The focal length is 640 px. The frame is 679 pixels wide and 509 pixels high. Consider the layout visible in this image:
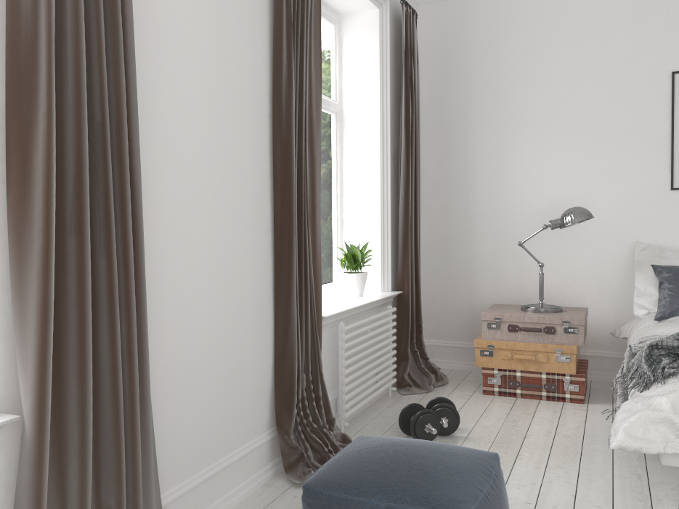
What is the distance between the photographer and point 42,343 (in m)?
1.56

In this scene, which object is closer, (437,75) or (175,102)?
(175,102)

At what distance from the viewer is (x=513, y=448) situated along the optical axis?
3296 millimetres

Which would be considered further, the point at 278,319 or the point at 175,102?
the point at 278,319

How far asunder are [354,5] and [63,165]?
309 centimetres

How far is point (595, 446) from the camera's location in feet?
10.9

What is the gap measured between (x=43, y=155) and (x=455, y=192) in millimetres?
3854

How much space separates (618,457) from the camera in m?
3.17

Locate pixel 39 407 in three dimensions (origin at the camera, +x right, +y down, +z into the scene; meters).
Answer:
(-0.73, 0.37, 1.56)

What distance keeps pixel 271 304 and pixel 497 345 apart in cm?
193

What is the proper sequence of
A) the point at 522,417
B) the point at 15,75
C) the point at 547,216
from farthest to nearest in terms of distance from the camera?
the point at 547,216 → the point at 522,417 → the point at 15,75

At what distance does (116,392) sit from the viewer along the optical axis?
177 centimetres

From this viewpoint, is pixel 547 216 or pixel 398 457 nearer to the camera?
pixel 398 457

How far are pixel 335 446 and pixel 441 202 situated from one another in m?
2.58

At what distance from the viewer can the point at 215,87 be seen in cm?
251

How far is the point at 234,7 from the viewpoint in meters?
2.63

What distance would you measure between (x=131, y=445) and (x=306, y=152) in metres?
1.71

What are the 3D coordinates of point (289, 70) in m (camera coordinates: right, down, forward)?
(-0.23, -0.83, 2.91)

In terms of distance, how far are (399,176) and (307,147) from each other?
60.4 inches

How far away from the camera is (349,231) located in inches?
178

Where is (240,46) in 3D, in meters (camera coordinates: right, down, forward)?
(-0.41, -0.87, 2.67)

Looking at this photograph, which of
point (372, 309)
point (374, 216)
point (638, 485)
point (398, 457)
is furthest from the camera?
point (374, 216)

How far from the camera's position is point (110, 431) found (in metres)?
1.77
